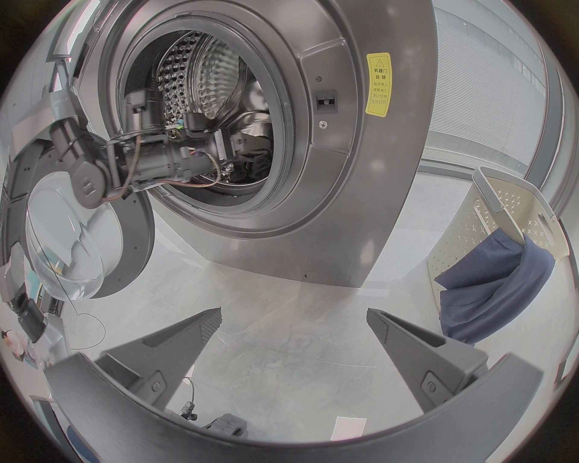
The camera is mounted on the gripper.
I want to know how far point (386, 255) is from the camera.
Approx. 48.8 centimeters.
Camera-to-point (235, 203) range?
Approx. 28.8 centimeters.
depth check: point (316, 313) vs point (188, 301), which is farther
Point (188, 301).
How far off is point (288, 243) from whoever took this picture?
Approx. 31.1 centimeters.
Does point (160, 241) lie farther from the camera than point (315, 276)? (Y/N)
Y.
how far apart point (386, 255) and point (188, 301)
Approx. 75.7 centimeters.
